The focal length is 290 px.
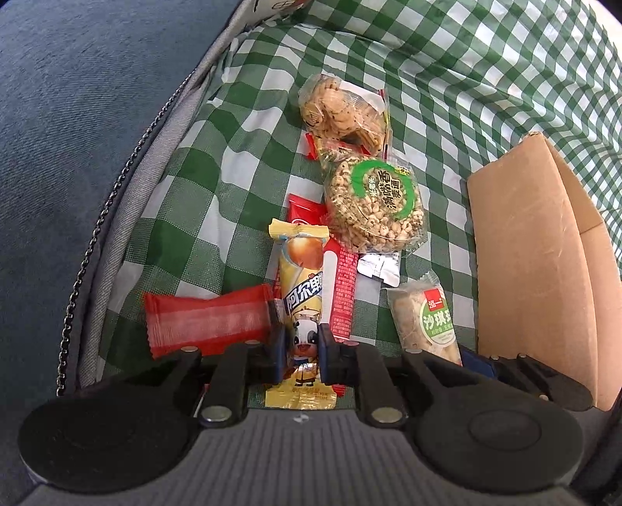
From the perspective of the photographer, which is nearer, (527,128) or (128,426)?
(128,426)

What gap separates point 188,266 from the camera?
0.156m

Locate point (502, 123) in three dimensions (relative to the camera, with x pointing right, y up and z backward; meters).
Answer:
(0.397, 0.271, -0.427)

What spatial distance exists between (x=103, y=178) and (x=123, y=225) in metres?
0.035

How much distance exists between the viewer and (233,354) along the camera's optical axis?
0.090 m

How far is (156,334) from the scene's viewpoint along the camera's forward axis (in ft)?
0.415

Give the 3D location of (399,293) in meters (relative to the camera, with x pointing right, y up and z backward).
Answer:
(0.075, -0.027, -0.215)

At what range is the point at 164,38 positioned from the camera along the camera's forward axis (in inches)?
4.51

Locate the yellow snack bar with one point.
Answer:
[301,296]

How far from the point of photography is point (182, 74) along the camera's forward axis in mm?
173

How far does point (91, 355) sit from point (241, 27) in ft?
1.098

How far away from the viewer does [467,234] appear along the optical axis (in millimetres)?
299

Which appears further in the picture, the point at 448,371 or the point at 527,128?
the point at 527,128

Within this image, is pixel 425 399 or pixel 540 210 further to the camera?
pixel 540 210

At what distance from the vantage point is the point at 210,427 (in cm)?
5.4

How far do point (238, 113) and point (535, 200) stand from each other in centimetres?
30.0

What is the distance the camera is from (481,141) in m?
0.399

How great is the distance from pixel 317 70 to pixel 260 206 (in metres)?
0.209
